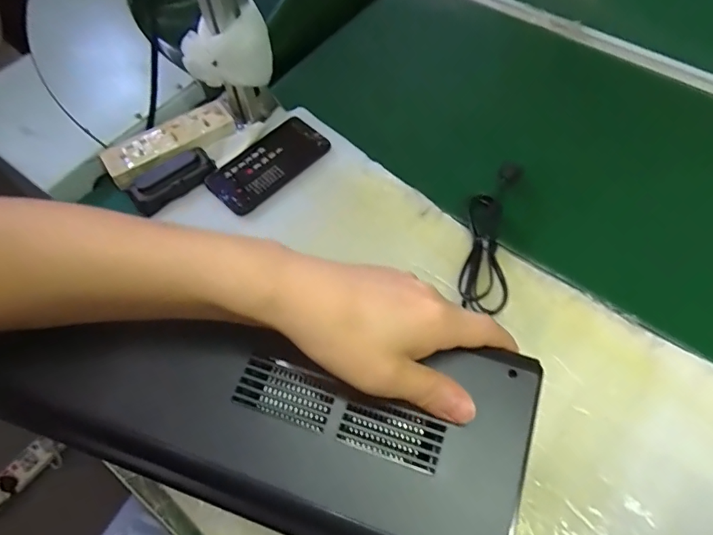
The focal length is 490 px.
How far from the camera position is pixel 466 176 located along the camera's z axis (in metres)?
1.03

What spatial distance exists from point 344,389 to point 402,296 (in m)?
0.07

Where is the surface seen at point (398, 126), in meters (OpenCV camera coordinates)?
(0.076, -0.258, 0.893)

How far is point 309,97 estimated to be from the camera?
782 mm

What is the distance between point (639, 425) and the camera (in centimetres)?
45.7

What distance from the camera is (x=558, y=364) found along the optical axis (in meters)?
0.48

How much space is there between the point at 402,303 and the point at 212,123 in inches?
19.01

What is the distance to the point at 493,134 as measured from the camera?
97.9 cm

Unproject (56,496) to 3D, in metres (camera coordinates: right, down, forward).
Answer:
(-0.742, 0.566, 1.201)

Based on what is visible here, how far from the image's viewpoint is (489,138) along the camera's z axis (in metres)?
0.98

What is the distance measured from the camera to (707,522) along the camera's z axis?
422mm

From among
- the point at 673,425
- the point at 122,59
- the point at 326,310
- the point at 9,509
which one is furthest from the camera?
the point at 9,509

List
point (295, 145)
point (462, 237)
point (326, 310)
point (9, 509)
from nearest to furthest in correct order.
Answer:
point (326, 310) < point (462, 237) < point (295, 145) < point (9, 509)

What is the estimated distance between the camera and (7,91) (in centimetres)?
71.8

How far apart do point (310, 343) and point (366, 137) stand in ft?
2.23

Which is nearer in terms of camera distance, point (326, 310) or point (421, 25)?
point (326, 310)

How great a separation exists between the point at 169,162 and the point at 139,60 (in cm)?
30.5

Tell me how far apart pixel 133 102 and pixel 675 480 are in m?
0.95

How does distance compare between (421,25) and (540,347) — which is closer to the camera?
(540,347)

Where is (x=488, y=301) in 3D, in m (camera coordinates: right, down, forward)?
(0.134, 0.035, 0.493)

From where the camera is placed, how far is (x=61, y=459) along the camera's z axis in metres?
1.23

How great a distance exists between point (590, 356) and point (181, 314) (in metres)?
0.40

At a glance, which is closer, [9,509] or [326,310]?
[326,310]
